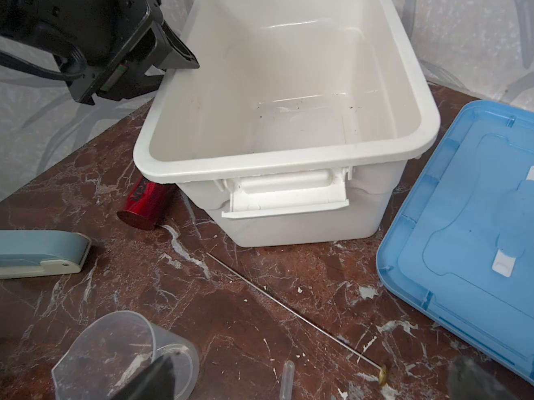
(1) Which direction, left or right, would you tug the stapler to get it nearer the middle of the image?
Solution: right
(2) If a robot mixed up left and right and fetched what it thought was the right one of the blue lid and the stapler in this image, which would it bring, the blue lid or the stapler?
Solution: the stapler
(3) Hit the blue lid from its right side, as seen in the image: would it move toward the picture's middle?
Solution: yes
